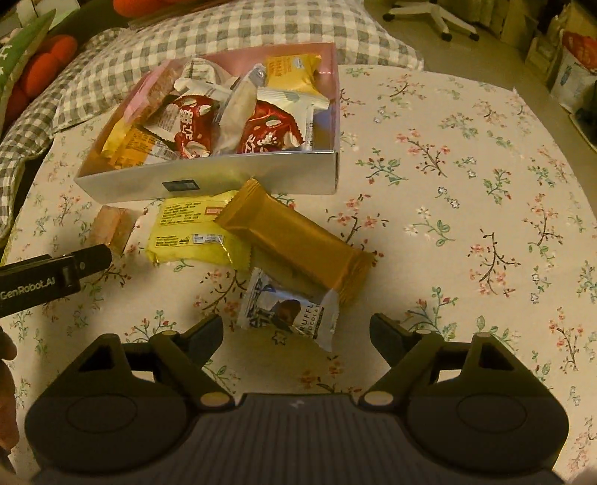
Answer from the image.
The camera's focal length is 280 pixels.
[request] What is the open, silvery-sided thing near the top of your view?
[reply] It is an open box filled with wrapped snacks.
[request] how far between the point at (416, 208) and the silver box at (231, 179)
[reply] I'd say 0.14 metres.
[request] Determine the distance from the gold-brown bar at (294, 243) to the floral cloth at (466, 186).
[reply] Close to 0.16 metres.
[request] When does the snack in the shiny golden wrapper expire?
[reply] Can't tell from the photo.
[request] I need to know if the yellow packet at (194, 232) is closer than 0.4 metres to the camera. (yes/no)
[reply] yes
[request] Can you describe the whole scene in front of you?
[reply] I see a surface covered with a flower-patterned cloth, with an open box full of wrapped snacks and a few more packets lying in front of it. Checked fabric and some cushions are behind the box, and part of the floor shows at the upper right. My dark gripper is at the bottom of the view.
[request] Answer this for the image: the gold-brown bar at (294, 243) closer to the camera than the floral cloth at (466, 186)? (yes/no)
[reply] yes
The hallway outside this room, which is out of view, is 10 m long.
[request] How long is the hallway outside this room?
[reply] 10 m
